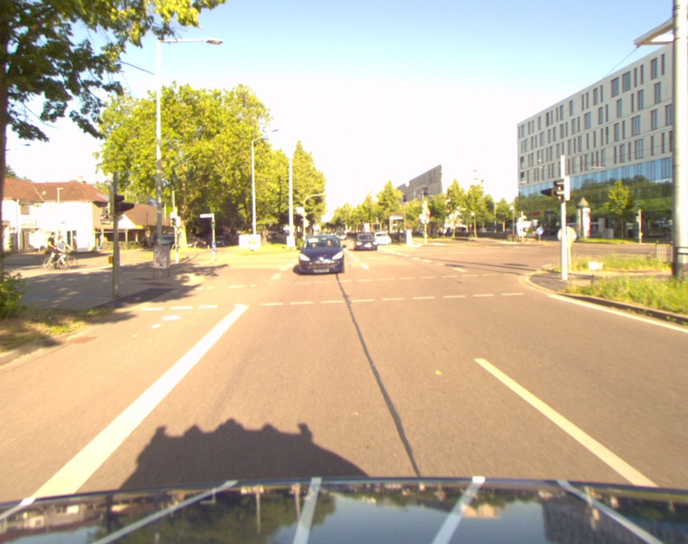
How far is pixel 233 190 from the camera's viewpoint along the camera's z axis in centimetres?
4766

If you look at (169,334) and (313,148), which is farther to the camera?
(313,148)

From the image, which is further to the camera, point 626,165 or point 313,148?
point 626,165

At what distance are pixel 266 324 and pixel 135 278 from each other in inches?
471

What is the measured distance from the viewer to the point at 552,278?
15234 mm

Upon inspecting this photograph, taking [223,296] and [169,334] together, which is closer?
[169,334]

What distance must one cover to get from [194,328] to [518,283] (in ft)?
31.7

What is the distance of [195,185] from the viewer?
4689cm

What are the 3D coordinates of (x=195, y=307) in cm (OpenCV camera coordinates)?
(-371, 86, 1169)

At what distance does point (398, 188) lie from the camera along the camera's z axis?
64014mm

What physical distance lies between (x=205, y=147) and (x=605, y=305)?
3465cm

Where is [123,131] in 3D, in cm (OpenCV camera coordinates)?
(-1865, -1185, 3861)

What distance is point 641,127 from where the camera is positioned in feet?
230

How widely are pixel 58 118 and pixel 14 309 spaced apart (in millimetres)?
4082

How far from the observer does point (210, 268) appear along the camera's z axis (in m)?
24.1

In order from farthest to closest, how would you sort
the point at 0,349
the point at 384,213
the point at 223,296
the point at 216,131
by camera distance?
1. the point at 384,213
2. the point at 216,131
3. the point at 223,296
4. the point at 0,349

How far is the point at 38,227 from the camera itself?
60107 millimetres

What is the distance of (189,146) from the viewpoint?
3828 centimetres

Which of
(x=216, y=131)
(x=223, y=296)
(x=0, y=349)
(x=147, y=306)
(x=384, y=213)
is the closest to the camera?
(x=0, y=349)

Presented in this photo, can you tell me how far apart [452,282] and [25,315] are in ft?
37.2

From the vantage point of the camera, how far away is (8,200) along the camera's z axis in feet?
183

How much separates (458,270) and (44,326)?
14234mm

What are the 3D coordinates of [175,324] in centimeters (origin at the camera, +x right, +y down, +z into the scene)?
(-336, 103, 938)
